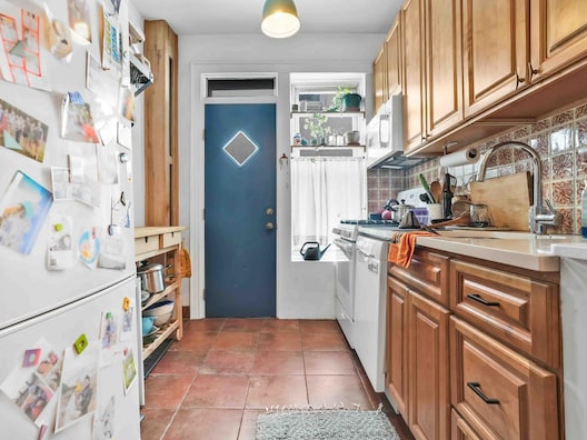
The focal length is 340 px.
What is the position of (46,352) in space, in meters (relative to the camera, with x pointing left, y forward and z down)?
(0.60, 0.81, 0.32)

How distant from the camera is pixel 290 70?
318cm

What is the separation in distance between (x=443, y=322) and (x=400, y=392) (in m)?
0.56

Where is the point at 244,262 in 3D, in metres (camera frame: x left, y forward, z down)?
(0.47, 3.22, 0.41)

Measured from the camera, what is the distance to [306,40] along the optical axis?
3.17 metres

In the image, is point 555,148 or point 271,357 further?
point 271,357

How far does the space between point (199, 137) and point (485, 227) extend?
2.51 meters

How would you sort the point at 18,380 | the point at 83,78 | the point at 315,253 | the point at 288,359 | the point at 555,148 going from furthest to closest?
1. the point at 315,253
2. the point at 288,359
3. the point at 555,148
4. the point at 83,78
5. the point at 18,380

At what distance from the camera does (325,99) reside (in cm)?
340

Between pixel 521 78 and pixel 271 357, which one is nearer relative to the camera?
pixel 521 78

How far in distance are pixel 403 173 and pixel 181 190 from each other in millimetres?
2117

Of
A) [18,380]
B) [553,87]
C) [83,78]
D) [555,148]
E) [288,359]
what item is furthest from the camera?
[288,359]

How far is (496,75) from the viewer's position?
1345 mm

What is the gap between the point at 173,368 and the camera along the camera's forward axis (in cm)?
219

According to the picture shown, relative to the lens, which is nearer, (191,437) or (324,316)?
(191,437)

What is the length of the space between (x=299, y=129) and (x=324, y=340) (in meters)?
1.99

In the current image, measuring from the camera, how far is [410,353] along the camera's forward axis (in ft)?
4.59

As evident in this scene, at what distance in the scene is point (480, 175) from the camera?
5.16ft

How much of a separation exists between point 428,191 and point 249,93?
6.43 feet

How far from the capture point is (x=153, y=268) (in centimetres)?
215

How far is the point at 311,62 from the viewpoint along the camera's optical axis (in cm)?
318

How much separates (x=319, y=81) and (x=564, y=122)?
235cm

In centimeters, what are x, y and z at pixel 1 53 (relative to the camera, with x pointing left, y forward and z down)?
(62, 70, -36)
